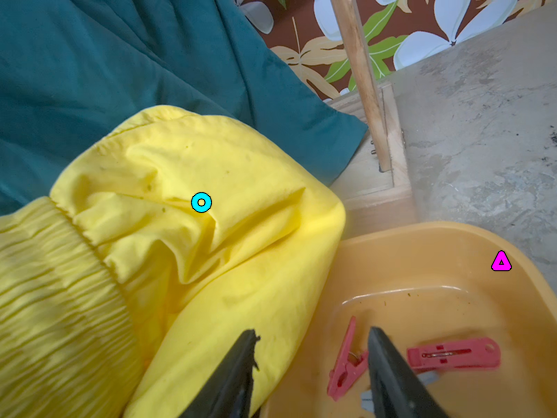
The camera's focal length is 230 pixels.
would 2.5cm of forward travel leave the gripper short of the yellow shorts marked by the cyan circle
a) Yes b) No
a
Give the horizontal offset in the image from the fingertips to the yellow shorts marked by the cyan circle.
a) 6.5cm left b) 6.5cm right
a
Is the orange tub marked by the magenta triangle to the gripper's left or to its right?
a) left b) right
b
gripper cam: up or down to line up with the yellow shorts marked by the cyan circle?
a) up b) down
a
